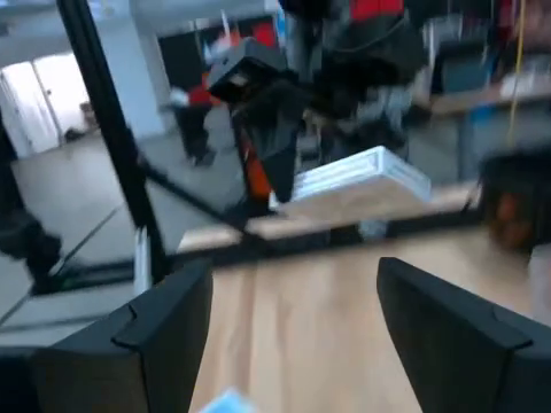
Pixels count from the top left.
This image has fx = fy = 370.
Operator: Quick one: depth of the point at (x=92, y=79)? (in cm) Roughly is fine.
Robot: The camera is 56 centimeters from the point at (x=92, y=79).
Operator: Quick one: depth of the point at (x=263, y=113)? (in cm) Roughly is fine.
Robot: The camera is 27 centimeters from the point at (x=263, y=113).
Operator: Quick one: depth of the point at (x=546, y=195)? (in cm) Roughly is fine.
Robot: The camera is 50 centimeters from the point at (x=546, y=195).
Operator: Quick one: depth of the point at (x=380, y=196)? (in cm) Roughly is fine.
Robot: The camera is 26 centimeters from the point at (x=380, y=196).
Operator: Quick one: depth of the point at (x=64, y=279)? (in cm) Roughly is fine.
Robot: The camera is 73 centimeters from the point at (x=64, y=279).
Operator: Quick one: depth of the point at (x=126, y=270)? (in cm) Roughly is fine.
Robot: The camera is 72 centimeters from the point at (x=126, y=270).
